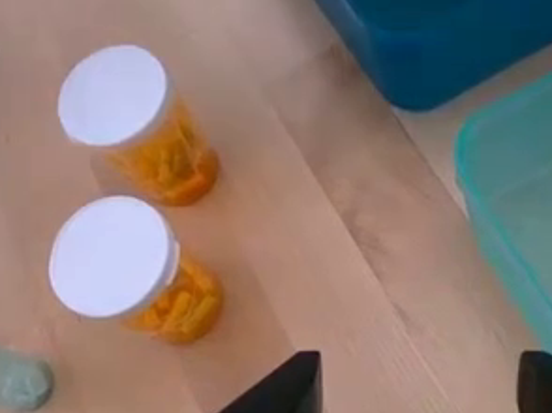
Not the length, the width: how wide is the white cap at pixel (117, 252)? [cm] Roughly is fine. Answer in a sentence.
The white cap at pixel (117, 252) has a width of 4 centimetres.

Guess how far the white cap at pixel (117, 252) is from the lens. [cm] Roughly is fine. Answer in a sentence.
In this image, the depth of the white cap at pixel (117, 252) is roughly 20 centimetres.

